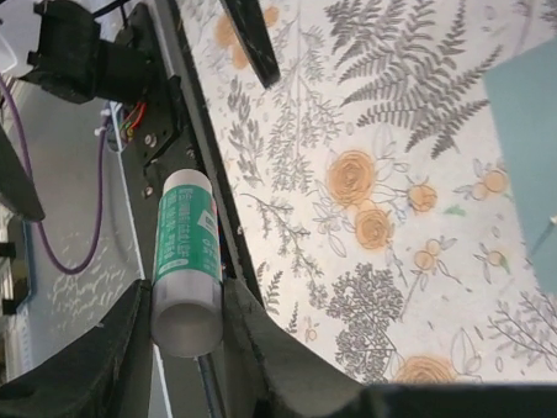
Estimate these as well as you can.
How far from the surface at (138,168) is the surface at (68,232)? No need to be exact.
0.20 m

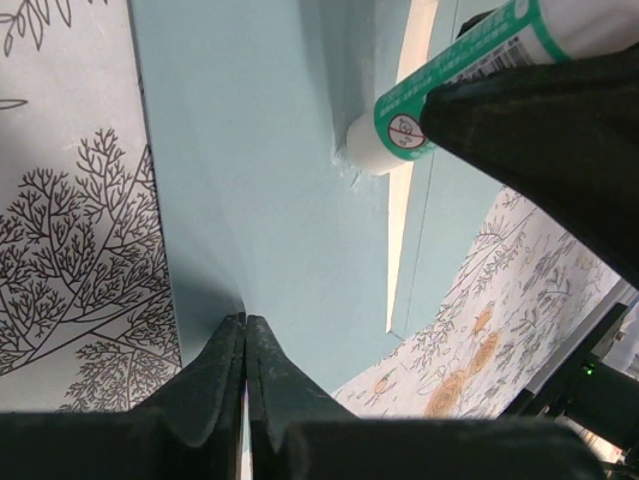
How far from the surface at (331,153) is the surface at (297,313)? No need to be exact.
0.05 m

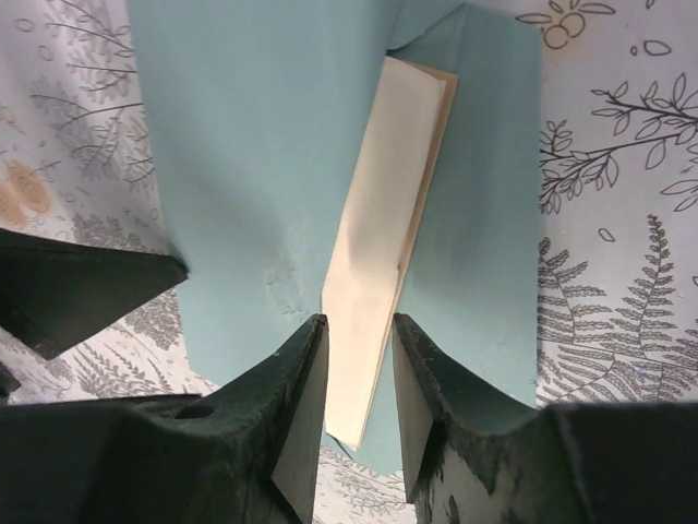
How far from the surface at (392,27) is the surface at (590,378)? No need to be exact.
0.12 m

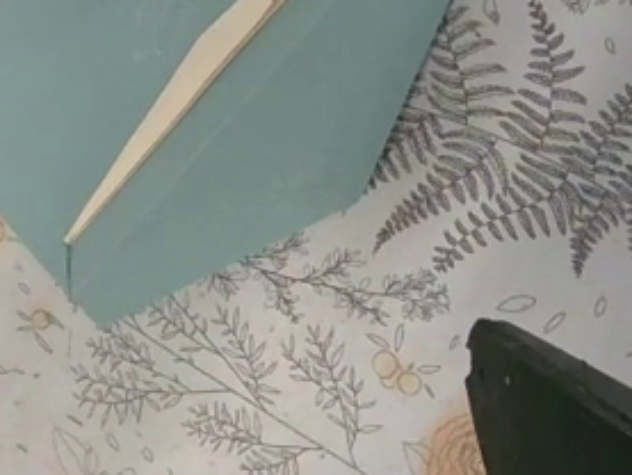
How far from the surface at (320,236) is the surface at (247,186)? No need to be exact.
0.03 m

